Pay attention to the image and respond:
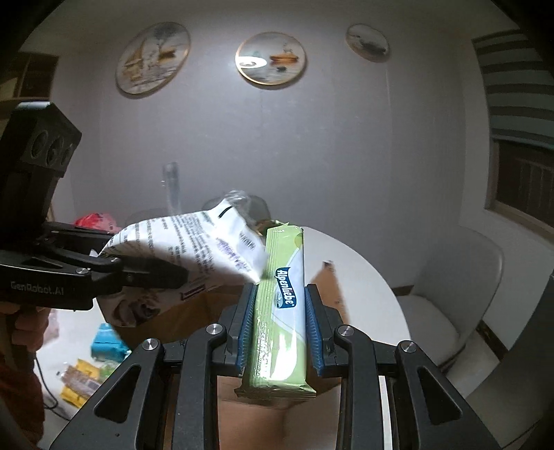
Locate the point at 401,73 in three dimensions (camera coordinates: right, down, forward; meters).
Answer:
(0.838, -1.073, 0.911)

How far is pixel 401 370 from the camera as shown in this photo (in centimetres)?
5.2

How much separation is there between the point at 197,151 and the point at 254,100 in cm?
44.6

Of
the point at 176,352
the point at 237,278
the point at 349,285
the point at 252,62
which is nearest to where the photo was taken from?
the point at 176,352

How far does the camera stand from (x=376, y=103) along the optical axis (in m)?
1.02

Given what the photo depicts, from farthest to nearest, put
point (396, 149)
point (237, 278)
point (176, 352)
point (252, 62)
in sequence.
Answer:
point (396, 149) → point (252, 62) → point (237, 278) → point (176, 352)

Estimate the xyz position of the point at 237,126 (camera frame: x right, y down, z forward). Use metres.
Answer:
(-0.218, -0.619, 1.086)

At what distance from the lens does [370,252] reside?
4.591 ft

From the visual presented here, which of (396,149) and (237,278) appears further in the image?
(396,149)

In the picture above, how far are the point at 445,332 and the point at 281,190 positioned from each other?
113.5cm

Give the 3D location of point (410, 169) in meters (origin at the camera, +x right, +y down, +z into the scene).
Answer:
(0.904, -0.442, 1.173)

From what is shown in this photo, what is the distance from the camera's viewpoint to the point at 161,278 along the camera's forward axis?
112 mm

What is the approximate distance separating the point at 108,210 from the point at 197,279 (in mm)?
1634

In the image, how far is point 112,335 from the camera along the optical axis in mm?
253

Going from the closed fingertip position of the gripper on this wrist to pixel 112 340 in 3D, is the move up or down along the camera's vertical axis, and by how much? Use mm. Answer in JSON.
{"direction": "down", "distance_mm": 137}

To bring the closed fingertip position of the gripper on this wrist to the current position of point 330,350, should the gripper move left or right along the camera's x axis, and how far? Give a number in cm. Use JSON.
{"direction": "right", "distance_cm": 2.0}

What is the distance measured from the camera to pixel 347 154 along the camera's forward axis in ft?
3.78

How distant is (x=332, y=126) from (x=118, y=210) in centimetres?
153.4

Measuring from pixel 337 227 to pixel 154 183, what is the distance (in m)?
1.21

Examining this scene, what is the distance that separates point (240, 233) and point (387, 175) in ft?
4.38

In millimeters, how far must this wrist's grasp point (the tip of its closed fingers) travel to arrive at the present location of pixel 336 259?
502

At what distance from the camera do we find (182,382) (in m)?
0.05

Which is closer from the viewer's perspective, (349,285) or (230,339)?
(230,339)

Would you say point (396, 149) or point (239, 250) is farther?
point (396, 149)

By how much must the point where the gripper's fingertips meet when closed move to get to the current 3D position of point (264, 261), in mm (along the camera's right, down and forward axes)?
(-8, -20, 2)

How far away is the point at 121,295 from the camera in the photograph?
103mm

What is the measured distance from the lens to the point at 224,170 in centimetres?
117.7
